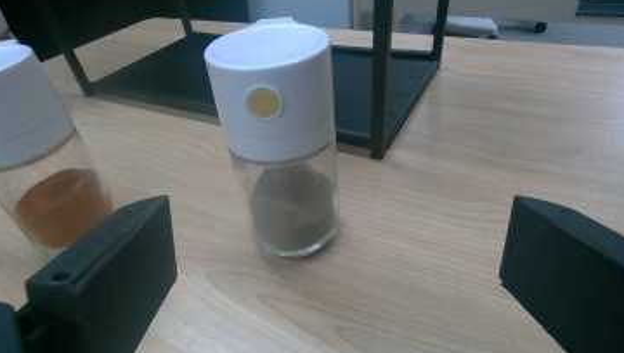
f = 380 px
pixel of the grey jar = x=285, y=144
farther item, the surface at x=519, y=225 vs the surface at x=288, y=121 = surface at x=288, y=121
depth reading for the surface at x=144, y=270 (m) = 0.078
